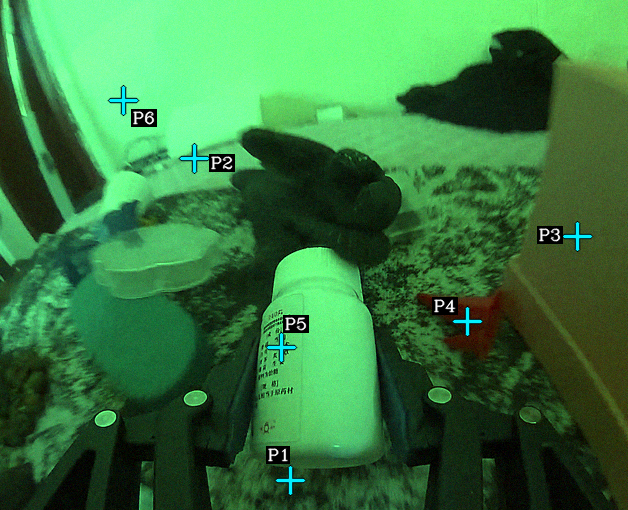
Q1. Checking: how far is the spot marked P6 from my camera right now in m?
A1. The spot marked P6 sits about 0.543 metres away.

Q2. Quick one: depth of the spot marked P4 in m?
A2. It's 0.140 metres away.

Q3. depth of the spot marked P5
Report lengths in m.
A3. Roughly 0.094 metres from the viewpoint.

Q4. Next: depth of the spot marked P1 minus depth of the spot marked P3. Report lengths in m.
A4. 0.029 metres farther.

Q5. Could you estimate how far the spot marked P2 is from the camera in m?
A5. Looks like 0.431 metres.

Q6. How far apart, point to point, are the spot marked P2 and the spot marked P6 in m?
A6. They're about 0.336 metres apart.

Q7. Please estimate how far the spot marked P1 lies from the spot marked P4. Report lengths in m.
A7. That's roughly 0.114 metres.

